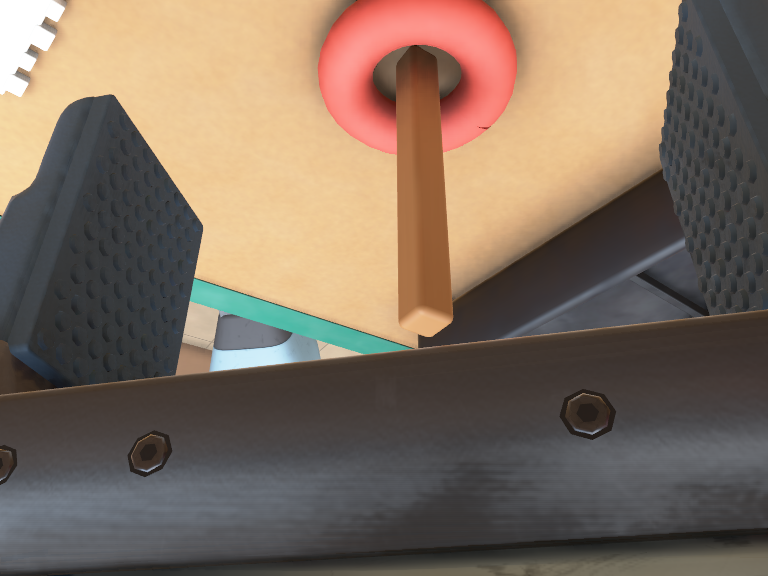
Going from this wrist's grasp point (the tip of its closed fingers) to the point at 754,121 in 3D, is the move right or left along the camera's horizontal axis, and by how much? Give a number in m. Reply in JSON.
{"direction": "right", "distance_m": 0.043}

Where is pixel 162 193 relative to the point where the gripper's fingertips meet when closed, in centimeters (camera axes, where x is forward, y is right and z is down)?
(0.5, -4.6, 1.2)

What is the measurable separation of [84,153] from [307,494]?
76 millimetres

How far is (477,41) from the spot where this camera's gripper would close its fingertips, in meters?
0.188

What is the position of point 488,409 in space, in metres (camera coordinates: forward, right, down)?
(0.065, 0.010, 0.011)

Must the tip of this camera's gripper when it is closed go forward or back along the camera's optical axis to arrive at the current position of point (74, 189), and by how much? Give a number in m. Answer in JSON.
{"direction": "back", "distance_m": 0.020}

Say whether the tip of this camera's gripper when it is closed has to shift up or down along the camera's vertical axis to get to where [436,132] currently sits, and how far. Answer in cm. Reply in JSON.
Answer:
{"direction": "up", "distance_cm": 3.7}

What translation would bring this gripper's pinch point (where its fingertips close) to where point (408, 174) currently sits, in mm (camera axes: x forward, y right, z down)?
(154, 7, -16)

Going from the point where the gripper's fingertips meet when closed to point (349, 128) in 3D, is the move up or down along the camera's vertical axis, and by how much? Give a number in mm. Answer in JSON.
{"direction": "up", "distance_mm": 48}

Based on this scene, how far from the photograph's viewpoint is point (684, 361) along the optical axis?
0.063 m

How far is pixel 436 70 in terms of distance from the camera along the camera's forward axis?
323 millimetres

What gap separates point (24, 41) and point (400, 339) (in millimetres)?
337

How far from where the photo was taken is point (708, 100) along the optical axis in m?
0.098

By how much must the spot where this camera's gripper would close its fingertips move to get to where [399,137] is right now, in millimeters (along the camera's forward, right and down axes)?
(174, 4, -36)

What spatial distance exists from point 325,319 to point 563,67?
27.1 cm

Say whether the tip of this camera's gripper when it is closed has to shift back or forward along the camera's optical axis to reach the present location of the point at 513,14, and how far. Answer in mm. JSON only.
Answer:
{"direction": "forward", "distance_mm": 185}

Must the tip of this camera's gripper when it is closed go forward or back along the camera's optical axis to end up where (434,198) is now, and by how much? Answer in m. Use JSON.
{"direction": "forward", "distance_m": 0.147}

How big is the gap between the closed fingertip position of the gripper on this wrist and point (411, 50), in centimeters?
21.1

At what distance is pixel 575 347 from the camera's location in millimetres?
66

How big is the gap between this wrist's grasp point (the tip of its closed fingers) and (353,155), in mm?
263
